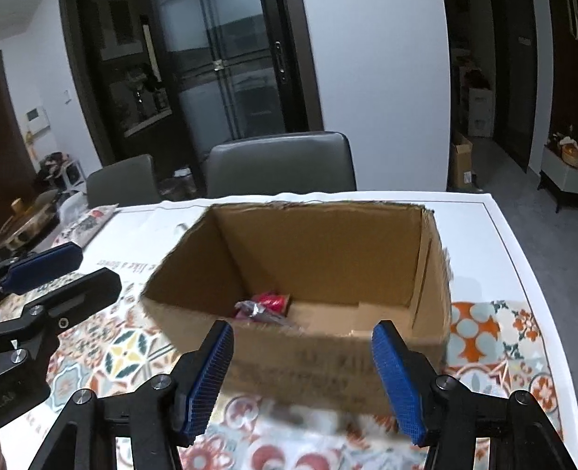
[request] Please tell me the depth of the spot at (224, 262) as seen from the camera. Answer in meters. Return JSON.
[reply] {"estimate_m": 0.344}
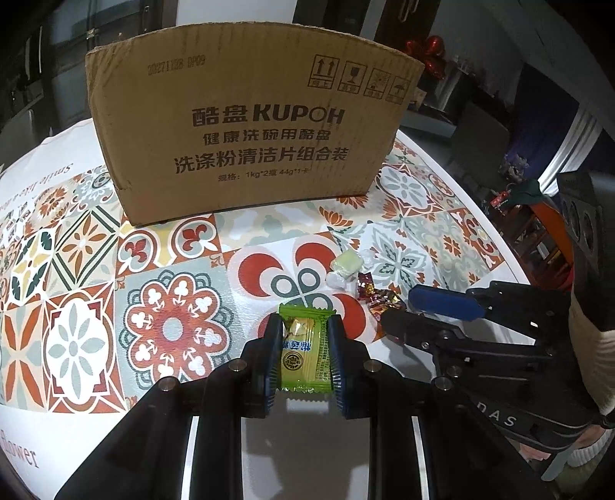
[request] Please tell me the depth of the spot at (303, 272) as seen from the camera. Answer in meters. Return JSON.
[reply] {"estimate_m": 0.176}
